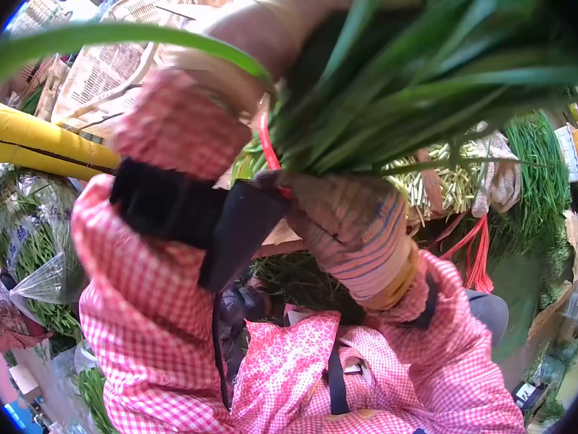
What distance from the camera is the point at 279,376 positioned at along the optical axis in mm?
289

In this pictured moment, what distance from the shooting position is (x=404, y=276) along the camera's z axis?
0.458ft

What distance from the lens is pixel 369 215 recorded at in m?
0.114

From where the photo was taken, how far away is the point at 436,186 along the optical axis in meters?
0.323

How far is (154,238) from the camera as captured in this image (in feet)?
0.320

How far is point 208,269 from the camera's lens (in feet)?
0.395

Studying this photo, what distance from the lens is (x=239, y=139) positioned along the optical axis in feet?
0.361

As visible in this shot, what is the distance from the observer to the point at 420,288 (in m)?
0.147

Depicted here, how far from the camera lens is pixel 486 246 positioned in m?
0.403

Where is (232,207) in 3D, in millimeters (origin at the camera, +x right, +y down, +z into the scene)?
(-30, -5, 117)
